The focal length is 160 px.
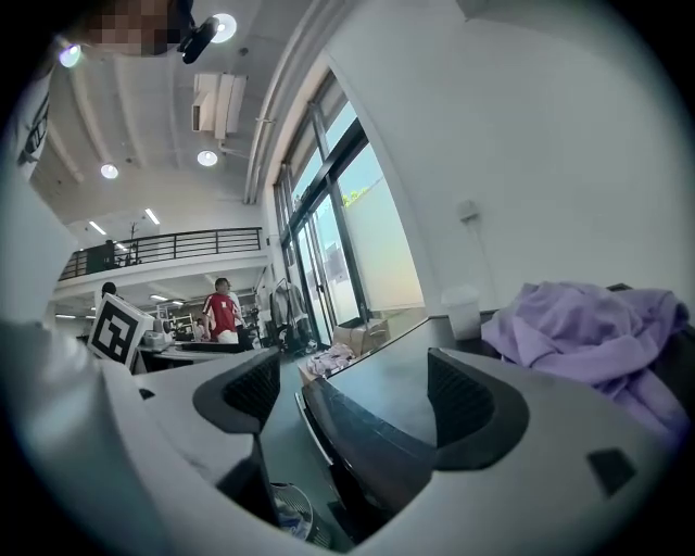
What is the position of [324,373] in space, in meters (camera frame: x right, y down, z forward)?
(-0.188, 0.689, 1.016)

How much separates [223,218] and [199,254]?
4.255 feet

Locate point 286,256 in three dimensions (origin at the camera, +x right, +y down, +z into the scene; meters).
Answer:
(-1.783, -0.441, 4.283)

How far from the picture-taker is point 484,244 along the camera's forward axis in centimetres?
63.4

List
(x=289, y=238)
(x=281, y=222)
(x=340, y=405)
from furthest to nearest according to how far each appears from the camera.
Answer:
(x=281, y=222)
(x=289, y=238)
(x=340, y=405)

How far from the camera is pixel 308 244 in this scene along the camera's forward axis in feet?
9.351

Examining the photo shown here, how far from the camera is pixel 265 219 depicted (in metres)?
4.410

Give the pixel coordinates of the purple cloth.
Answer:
[586,326]

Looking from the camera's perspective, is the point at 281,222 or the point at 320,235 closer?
the point at 320,235

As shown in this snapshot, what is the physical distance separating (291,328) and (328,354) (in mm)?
1989

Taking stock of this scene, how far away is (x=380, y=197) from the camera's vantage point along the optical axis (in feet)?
4.815

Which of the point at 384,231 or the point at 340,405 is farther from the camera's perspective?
the point at 384,231

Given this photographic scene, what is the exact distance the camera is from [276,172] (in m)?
4.016

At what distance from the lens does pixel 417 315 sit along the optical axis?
1328 millimetres

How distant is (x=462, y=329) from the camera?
11.48 inches

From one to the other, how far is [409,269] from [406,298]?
10.17 inches

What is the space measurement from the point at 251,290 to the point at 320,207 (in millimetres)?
3842

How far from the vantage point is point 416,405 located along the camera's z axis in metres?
0.171
